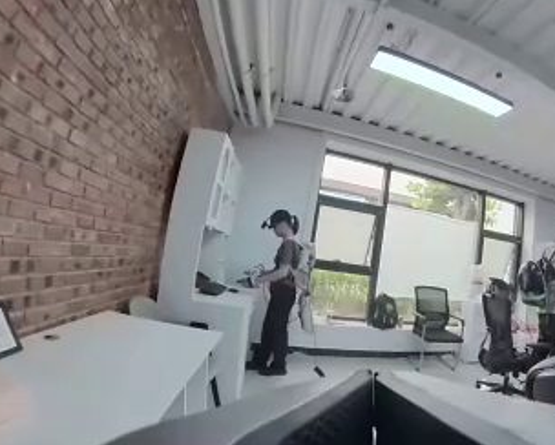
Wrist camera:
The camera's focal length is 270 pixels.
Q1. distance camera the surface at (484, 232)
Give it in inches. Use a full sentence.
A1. From where the picture was taken, the surface at (484, 232) is about 159.4 in away.

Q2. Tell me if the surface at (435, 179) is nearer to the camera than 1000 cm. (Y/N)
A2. Y

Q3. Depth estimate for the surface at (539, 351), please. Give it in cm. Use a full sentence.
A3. In camera coordinates, the surface at (539, 351) has a depth of 164.9 cm.

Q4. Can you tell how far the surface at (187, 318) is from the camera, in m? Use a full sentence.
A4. The surface at (187, 318) appears at a camera distance of 1.971 m.

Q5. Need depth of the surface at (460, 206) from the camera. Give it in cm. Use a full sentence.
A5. In camera coordinates, the surface at (460, 206) has a depth of 410.7 cm.

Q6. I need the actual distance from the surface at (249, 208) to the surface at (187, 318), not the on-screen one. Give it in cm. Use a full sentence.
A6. In the real scene, the surface at (249, 208) and the surface at (187, 318) are separated by 188.2 cm, point to point.

